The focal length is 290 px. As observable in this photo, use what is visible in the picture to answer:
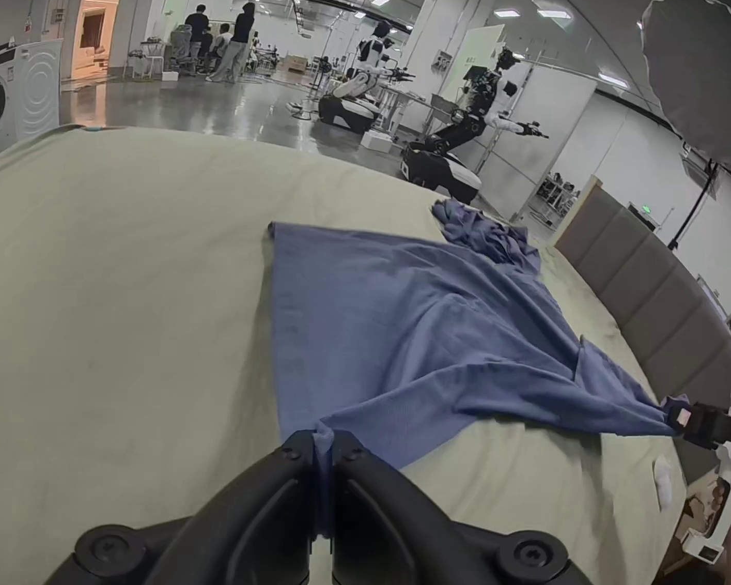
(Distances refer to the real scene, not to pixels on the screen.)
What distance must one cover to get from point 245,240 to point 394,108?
160.16 inches

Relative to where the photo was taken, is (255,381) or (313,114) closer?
(255,381)

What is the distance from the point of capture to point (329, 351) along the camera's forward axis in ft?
0.871

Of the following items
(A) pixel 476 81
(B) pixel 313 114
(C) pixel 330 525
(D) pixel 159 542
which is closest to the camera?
(D) pixel 159 542

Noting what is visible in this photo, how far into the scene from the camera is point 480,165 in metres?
3.225

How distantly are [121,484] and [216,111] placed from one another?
371.0cm

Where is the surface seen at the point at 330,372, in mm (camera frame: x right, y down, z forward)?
(-30, 70, 249)

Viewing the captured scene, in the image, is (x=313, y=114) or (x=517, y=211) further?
(x=313, y=114)

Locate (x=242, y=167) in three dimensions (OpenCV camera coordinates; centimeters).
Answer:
(-24.0, -25.5, 52.1)

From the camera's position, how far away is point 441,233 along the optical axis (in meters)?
0.633

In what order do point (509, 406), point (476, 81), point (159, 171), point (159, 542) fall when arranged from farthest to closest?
point (476, 81) > point (159, 171) > point (509, 406) > point (159, 542)

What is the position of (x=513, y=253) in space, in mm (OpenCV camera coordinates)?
(359, -96, 654)

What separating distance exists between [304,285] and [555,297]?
2.223 feet

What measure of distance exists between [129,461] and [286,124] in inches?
135.80

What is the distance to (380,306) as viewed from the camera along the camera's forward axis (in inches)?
13.33

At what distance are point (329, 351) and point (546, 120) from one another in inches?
126.77

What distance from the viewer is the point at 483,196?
3.163 meters

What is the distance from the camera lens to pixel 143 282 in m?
0.242

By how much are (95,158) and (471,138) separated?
2.648 m

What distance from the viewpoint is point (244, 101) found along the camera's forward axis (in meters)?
3.368

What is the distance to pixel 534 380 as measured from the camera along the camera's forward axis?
0.318 m

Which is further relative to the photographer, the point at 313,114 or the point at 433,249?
the point at 313,114

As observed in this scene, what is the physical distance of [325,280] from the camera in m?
0.341
